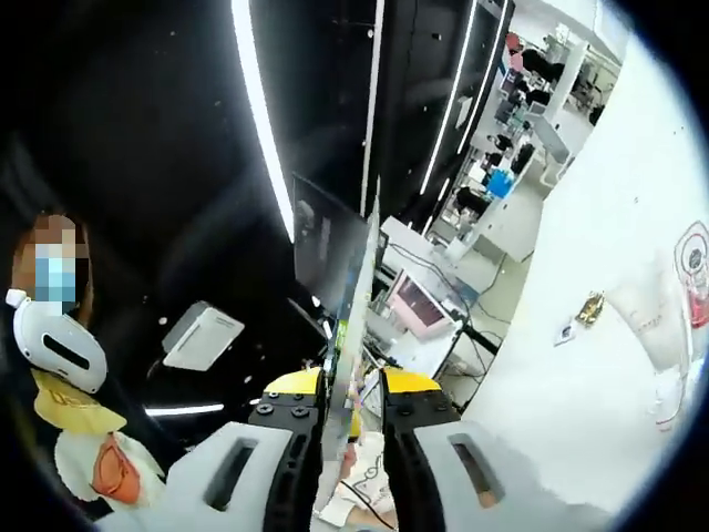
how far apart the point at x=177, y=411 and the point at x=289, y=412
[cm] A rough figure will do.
About 444 centimetres
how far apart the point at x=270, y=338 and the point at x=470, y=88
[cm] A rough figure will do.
About 704 centimetres
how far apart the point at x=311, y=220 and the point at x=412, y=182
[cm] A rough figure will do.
About 457 centimetres
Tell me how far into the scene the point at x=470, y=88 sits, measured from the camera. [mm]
About 3831 millimetres
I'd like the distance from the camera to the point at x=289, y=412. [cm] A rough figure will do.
About 6 centimetres
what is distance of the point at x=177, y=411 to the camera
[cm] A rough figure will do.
About 251 centimetres
